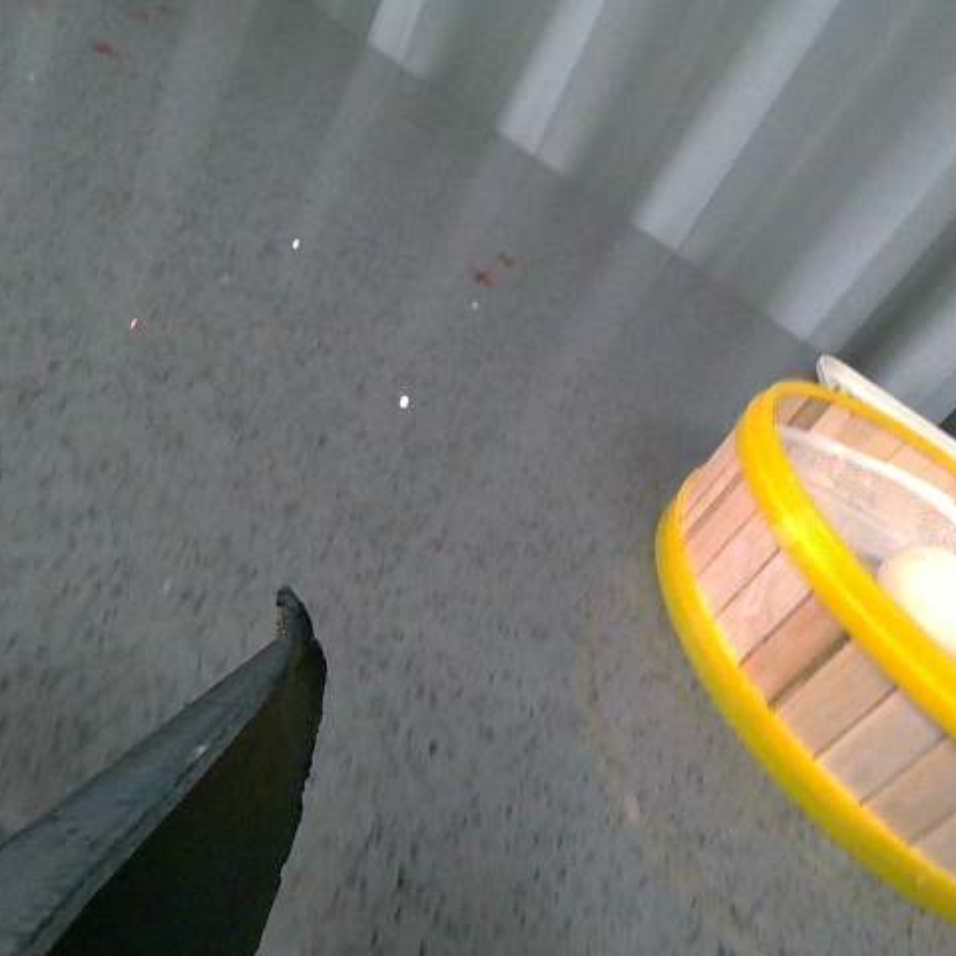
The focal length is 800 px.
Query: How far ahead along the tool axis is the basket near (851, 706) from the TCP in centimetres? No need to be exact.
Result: 9
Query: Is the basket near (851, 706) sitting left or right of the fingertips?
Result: right
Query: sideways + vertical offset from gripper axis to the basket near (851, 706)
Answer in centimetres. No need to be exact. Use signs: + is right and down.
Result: (7, 10)
